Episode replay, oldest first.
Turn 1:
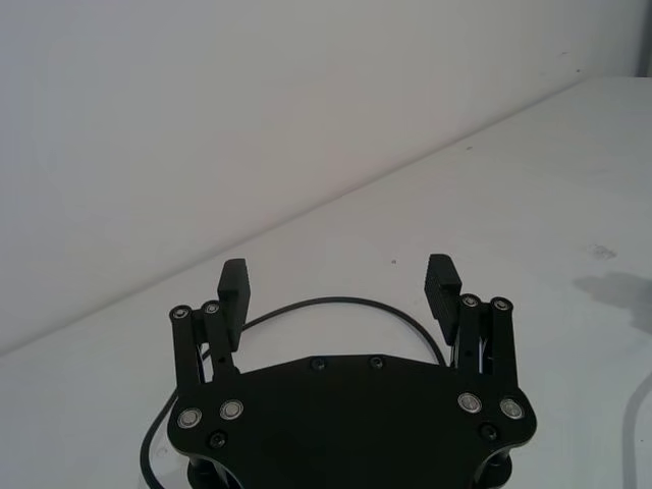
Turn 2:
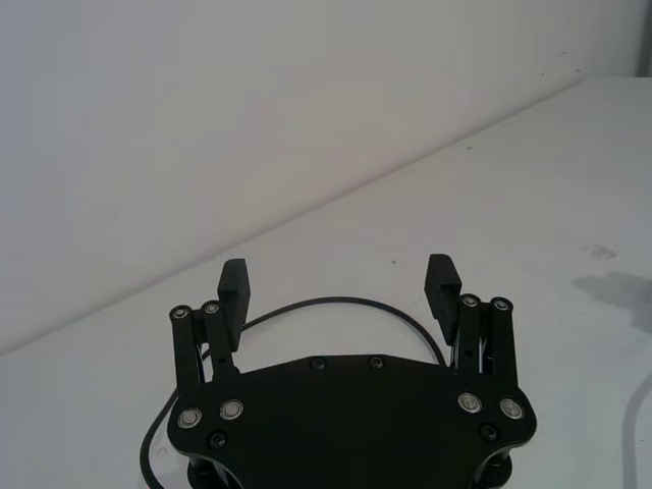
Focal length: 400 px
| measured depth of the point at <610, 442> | 0.233 metres. |
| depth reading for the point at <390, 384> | 0.106 metres. |
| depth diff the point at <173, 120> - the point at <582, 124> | -0.237 metres. |
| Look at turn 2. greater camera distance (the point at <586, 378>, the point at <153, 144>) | The point at <153, 144>. |
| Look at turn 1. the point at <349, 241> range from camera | 0.462 metres. |
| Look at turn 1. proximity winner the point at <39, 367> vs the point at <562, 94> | The point at <39, 367>. |
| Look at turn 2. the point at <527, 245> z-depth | 0.402 metres. |
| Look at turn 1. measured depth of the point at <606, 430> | 0.239 metres. |
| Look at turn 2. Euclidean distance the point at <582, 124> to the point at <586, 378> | 0.533 metres. |
